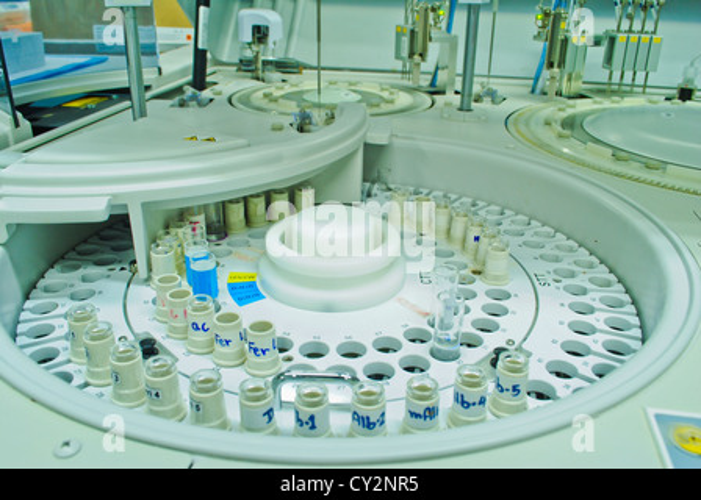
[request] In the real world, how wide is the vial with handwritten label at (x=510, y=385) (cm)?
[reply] 1.9 cm
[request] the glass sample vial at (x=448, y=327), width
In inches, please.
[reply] 0.7 in
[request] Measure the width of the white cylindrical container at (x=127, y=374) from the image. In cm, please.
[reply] 1.9 cm
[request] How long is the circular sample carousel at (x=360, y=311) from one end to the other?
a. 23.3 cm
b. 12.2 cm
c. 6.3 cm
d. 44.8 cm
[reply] d.
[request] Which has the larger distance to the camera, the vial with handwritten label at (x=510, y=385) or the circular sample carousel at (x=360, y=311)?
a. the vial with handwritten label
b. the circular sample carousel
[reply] b.
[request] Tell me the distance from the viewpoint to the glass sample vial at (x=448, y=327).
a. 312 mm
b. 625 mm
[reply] b.
